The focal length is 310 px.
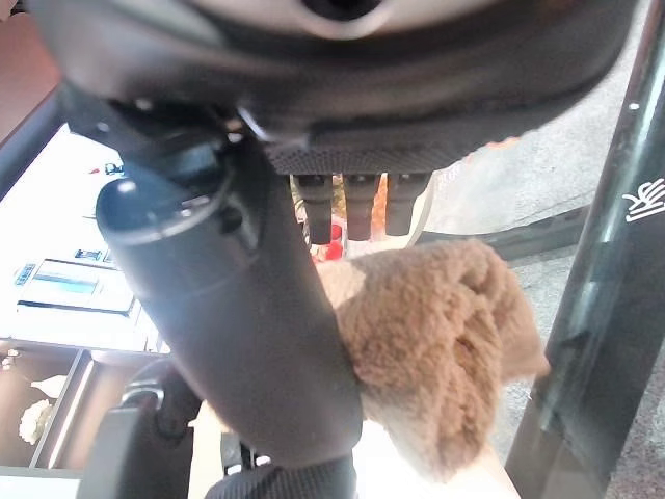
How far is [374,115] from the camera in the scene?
0.168 feet

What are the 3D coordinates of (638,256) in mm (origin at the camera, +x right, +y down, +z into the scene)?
(200, -3, 203)

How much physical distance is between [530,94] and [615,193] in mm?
244

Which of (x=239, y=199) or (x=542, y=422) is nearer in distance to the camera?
(x=239, y=199)

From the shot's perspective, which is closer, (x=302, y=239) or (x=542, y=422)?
(x=302, y=239)

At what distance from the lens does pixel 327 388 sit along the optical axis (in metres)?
0.084

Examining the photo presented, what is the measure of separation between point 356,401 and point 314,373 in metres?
0.018

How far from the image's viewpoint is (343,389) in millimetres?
87

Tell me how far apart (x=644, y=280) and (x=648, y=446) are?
0.100 metres

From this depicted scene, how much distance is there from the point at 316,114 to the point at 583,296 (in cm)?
26.2

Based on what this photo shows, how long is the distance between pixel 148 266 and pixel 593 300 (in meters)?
0.277

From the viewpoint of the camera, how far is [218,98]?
0.160 feet

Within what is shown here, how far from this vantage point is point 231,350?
0.074 metres

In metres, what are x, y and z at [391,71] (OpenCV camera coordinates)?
(0.008, -0.027, 0.044)

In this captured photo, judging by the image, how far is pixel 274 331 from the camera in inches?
2.93

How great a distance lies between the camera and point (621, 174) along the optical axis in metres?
0.219

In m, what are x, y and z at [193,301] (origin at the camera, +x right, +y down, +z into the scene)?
(-0.030, 0.009, 0.066)

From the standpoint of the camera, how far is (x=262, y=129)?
2.15 inches

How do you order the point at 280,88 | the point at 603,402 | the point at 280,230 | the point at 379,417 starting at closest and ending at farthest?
the point at 280,88, the point at 280,230, the point at 379,417, the point at 603,402

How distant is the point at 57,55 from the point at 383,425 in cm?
10.7

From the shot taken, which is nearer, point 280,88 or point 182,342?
point 280,88

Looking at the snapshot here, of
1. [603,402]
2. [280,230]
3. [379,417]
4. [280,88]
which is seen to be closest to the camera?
[280,88]

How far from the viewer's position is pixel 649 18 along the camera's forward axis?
21.5 cm
